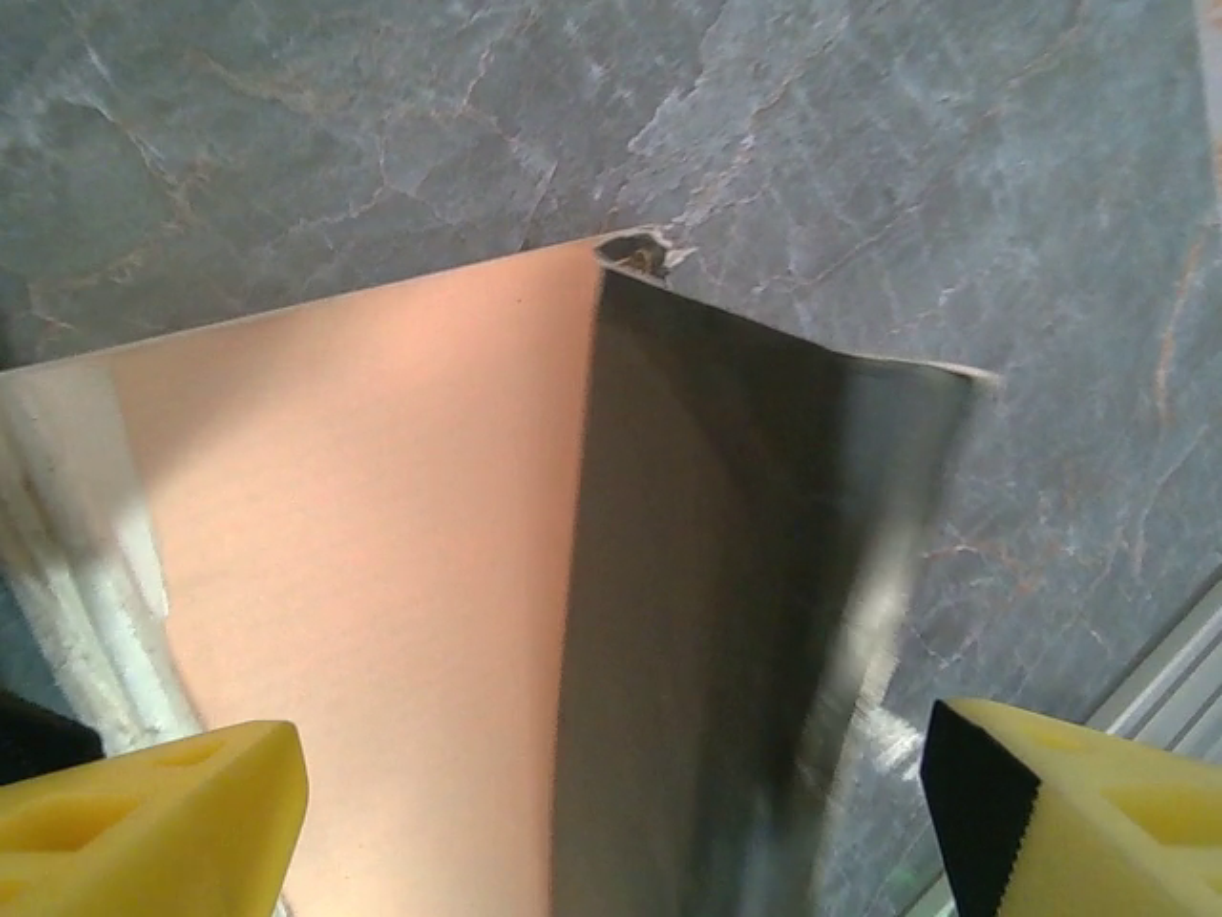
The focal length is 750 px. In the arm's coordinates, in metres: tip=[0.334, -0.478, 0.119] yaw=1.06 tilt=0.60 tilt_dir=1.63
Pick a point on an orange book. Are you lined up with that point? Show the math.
Orange book: pixel (344, 574)
Spot straight below the gripper: (416, 562)
Error right in the image ≈ -0.016 m
Error up in the image ≈ -0.001 m
Image right, in the arm's axes = (cos(yaw), sin(yaw)) = (cos(1.06), sin(1.06)) = (0.489, 0.872)
Image up, in the arm's axes = (-sin(yaw), cos(yaw)) = (-0.872, 0.489)
Move = error right * image right + error up * image up = -0.016 * (0.489, 0.872) + (-0.001) * (-0.872, 0.489) = (-0.007, -0.014) m
New position = tip + move = (0.334, -0.478) + (-0.007, -0.014) = (0.327, -0.492) m
Length of the move = sqrt((-0.007)^2 + (-0.014)^2) = 0.016 m
Lined up (within 0.02 m)? 0.016 < 0.02, so yes
